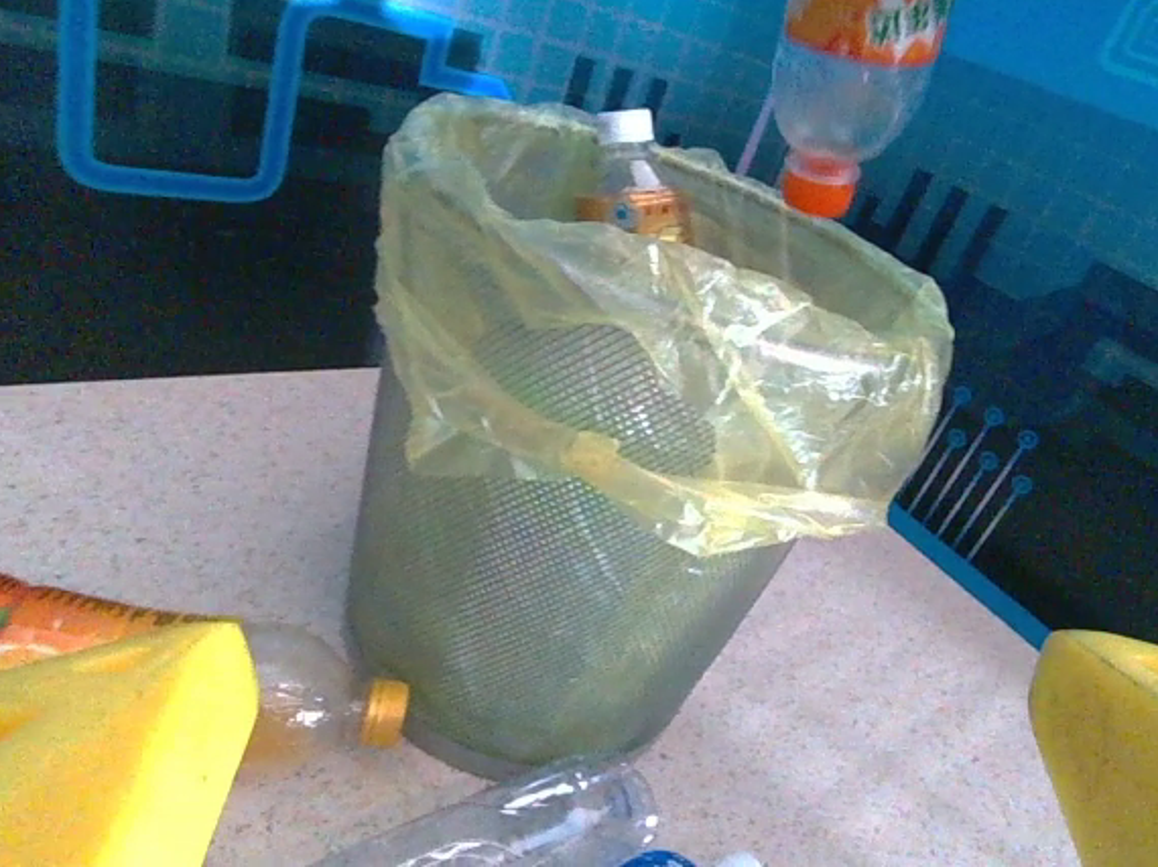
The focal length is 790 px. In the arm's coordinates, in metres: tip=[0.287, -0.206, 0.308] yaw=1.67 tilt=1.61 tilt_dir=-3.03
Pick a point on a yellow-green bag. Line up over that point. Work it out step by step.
Yellow-green bag: pixel (793, 390)
Spot straight below the gripper: below the image
Error right in the image ≈ 0.061 m
Error up in the image ≈ 0.166 m
Image right, in the arm's axes = (cos(yaw), sin(yaw)) = (cos(1.67), sin(1.67)) = (-0.099, 0.995)
Image up, in the arm's axes = (-sin(yaw), cos(yaw)) = (-0.995, -0.099)
Move = error right × image right + error up × image up = 0.061 × (-0.099, 0.995) + 0.166 × (-0.995, -0.099) = (-0.171, 0.044) m
New position = tip + move = (0.287, -0.206) + (-0.171, 0.044) = (0.116, -0.162) m
Distance to move = √((-0.171)² + 0.044²) = 0.177 m
Lined up before the move (within 0.02 m)? 0.177 ≥ 0.02, so no
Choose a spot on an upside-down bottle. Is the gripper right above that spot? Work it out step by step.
Upside-down bottle: pixel (868, 76)
Spot straight below the gripper: below the image
Error right in the image ≈ 0.059 m
Error up in the image ≈ 0.240 m
Image right, in the arm's axes = (cos(yaw), sin(yaw)) = (cos(1.67), sin(1.67)) = (-0.099, 0.995)
Image up, in the arm's axes = (-sin(yaw), cos(yaw)) = (-0.995, -0.099)
Move = error right × image right + error up × image up = 0.059 × (-0.099, 0.995) + 0.240 × (-0.995, -0.099) = (-0.245, 0.035) m
New position = tip + move = (0.287, -0.206) + (-0.245, 0.035) = (0.042, -0.171) m
Distance to move = √((-0.245)² + 0.035²) = 0.247 m
Lined up (within 0.02 m)? 0.247 ≥ 0.02, so no
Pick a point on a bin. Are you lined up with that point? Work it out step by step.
Bin: pixel (531, 604)
Spot straight below the gripper: below the image
Error right in the image ≈ 0.009 m
Error up in the image ≈ 0.196 m
Image right, in the arm's axes = (cos(yaw), sin(yaw)) = (cos(1.67), sin(1.67)) = (-0.099, 0.995)
Image up, in the arm's axes = (-sin(yaw), cos(yaw)) = (-0.995, -0.099)
Move = error right × image right + error up × image up = 0.009 × (-0.099, 0.995) + 0.196 × (-0.995, -0.099) = (-0.196, -0.010) m
New position = tip + move = (0.287, -0.206) + (-0.196, -0.010) = (0.091, -0.216) m
Distance to move = √((-0.196)² + (-0.010)²) = 0.196 m
Lined up (within 0.02 m)? 0.196 ≥ 0.02, so no
